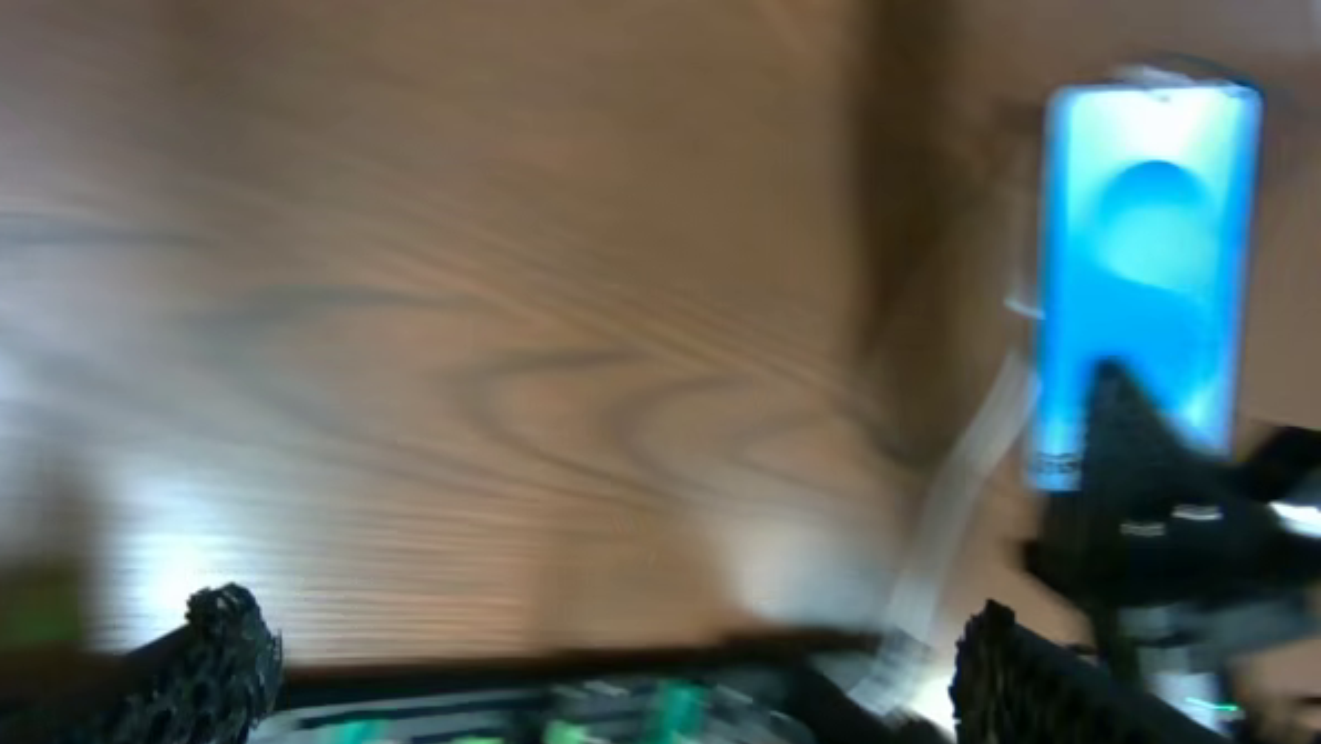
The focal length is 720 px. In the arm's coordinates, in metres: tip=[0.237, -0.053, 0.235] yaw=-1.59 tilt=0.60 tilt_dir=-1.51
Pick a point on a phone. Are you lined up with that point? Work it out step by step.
Phone: at (1151, 145)
Where the gripper would land, going straight down: (262, 274)
Offset right in the image ≈ 0.285 m
Offset up in the image ≈ 0.052 m
Image right, in the arm's axes = (cos(yaw), sin(yaw)) = (cos(-1.59), sin(-1.59)) = (-0.019, -1.000)
Image up, in the arm's axes = (-sin(yaw), cos(yaw)) = (1.000, -0.019)
Move = offset right * image right + offset up * image up = 0.285 * (-0.019, -1.000) + 0.052 * (1.000, -0.019) = (0.047, -0.286) m
Goal = tip + move = (0.237, -0.053) + (0.047, -0.286) = (0.284, -0.339) m
Distance to move = sqrt(0.047^2 + (-0.286)^2) = 0.290 m
Lined up (within 0.02 m)? 0.290 >= 0.02, so no
